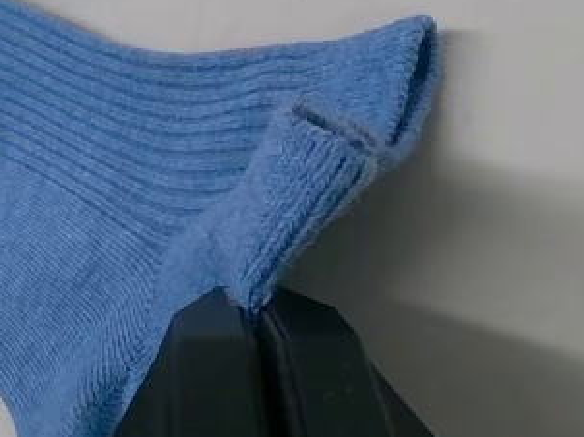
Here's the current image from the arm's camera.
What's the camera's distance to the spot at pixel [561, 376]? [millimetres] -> 108 millimetres
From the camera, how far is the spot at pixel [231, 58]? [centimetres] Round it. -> 14 centimetres
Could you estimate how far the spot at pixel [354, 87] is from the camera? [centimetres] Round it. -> 12 centimetres
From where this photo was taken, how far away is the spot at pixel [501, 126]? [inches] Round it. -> 5 inches
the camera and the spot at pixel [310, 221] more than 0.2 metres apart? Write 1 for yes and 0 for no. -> 0
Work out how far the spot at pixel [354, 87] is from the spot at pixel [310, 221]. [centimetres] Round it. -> 4 centimetres
